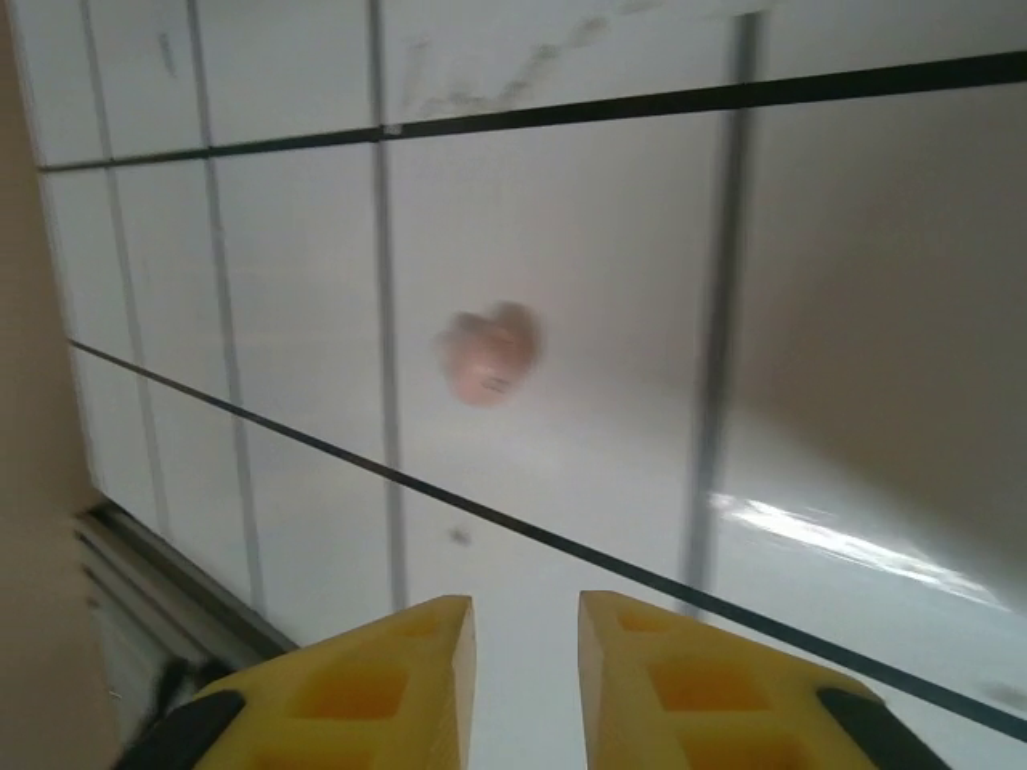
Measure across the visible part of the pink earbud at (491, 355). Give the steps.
Real size ≈ 2.2 cm
Opposite edges: (481, 314), (503, 398)
Size in pixels = √((503 − 481)² + (398 − 314)²) = 87 px
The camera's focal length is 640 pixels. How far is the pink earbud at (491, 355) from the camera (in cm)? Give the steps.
Depth = focal length × real size / size in pixels = 640 × 2.2 / 87 = 16.2 cm
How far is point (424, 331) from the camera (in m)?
0.176
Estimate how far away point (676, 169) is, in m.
0.120
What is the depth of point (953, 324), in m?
0.097
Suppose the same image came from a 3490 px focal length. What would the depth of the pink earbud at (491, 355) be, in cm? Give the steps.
Depth = focal length × real size / size in pixels = 3490 × 2.2 / 87 = 88.3 cm
